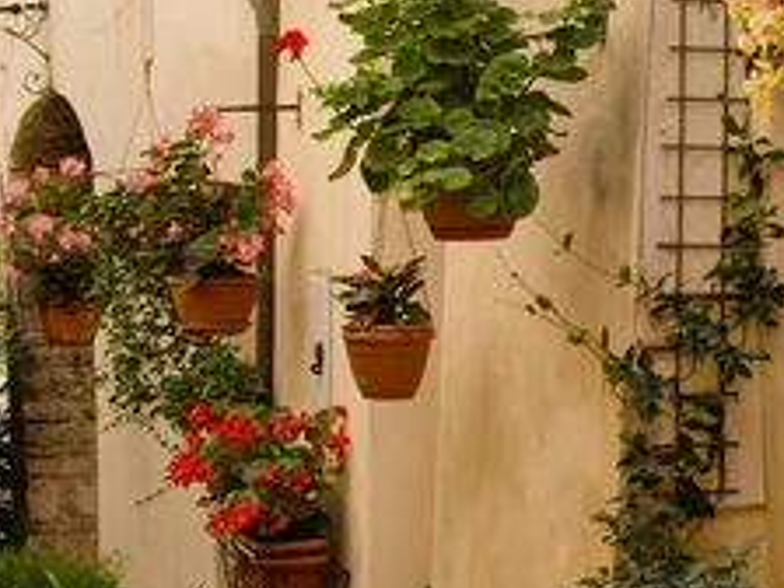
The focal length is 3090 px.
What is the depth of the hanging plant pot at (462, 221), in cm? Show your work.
Edges: (424, 206), (506, 239)
Physical size ≈ 25.0 cm
Size in the image = √((506 − 424)² + (239 − 206)²) = 88 px
Distance from the camera = focal length × physical size ÷ size in the image = 3090 × 25.0 ÷ 88 = 877.8 cm
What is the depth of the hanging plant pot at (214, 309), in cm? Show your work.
Edges: (170, 294), (258, 294)
Physical size ≈ 34.5 cm
Size in the image = 258 − 170 = 88 px
Distance from the camera = focal length × physical size ÷ size in the image = 3090 × 34.5 ÷ 88 = 1211.4 cm
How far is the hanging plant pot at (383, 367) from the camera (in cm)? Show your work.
Edges: (342, 338), (434, 338)
Physical size ≈ 30.0 cm
Size in the image = 434 − 342 = 92 px
Distance from the camera = focal length × physical size ÷ size in the image = 3090 × 30.0 ÷ 92 = 1007.6 cm
